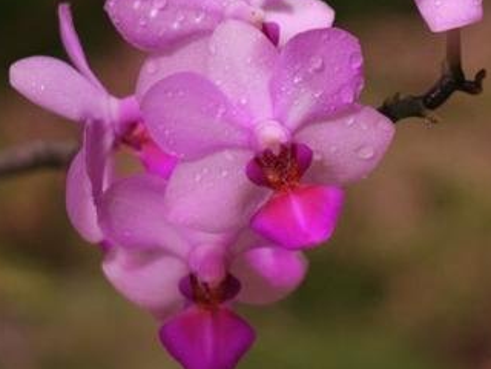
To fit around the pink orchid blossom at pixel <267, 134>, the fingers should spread 5 centimeters.
